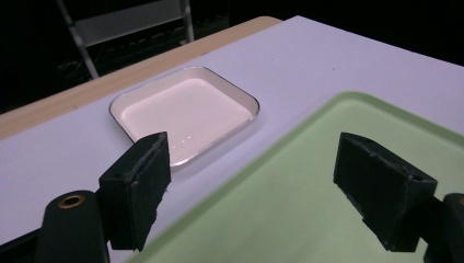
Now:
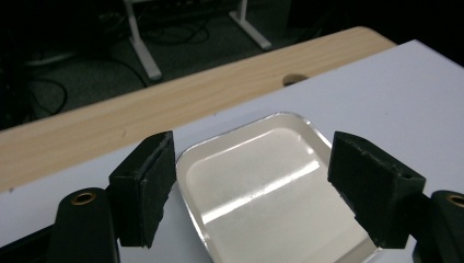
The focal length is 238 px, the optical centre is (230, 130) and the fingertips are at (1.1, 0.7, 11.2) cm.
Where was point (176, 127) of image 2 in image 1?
[114, 92]
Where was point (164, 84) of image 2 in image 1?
[107, 75]
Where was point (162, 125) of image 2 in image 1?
[105, 98]
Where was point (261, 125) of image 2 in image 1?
[176, 76]
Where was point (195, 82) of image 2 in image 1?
[131, 69]
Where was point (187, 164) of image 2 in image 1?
[121, 108]
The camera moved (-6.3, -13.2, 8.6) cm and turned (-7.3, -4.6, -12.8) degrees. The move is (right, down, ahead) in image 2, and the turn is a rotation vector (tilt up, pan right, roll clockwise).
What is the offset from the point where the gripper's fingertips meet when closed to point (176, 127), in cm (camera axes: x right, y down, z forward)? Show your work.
Same point in image 1: (114, 92)
Lens distortion: small
With the camera's turn undone = (114, 92) rotated by (7.3, 4.6, 12.8) degrees = (148, 39)
Disparity in y = 39 - 127 = -88 px
Pixels from centre = 39 - 130 = -91 px
Depth = (focal length · move down - pixels from centre · move ahead) / disparity = (238 · (-13.2) - (-91) · 8.6) / (-88) = (-3141.6 - (-782.6)) / (-88) = -2359 / (-88) = 26.8 cm
Right of the camera = (x - centre x) · depth / focal length = (176 - 230) · 26.8 / 238 = -6.1 cm
Down from the camera = (y - centre y) · depth / focal length = (127 - 130) · 26.8 / 238 = -0.3 cm
From the fingertips = (right, down, depth) - fingertips = (-6.1, -0.3, 26.8) - (1.1, 0.7, 11.2) = (-7.2, -1.0, 15.6) cm
Between the fingers? no
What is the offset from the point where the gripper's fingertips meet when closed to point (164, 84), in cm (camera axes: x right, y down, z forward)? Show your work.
Same point in image 1: (107, 75)
Lens distortion: small
With the camera's turn undone = (107, 75) rotated by (7.3, 4.6, 12.8) degrees = (144, 20)
Disparity in y = 20 - 84 = -64 px
Pixels from centre = 20 - 130 = -110 px
Depth = (focal length · move down - pixels from centre · move ahead) / disparity = (238 · (-13.2) - (-110) · 8.6) / (-64) = (-3141.6 - (-946)) / (-64) = -2195.6 / (-64) = 34.3 cm
Right of the camera = (x - centre x) · depth / focal length = (164 - 230) · 34.3 / 238 = -9.5 cm
Down from the camera = (y - centre y) · depth / focal length = (84 - 130) · 34.3 / 238 = -6.6 cm
From the fingertips = (right, down, depth) - fingertips = (-9.5, -6.6, 34.3) - (1.1, 0.7, 11.2) = (-10.6, -7.3, 23.1) cm
Between the fingers? no
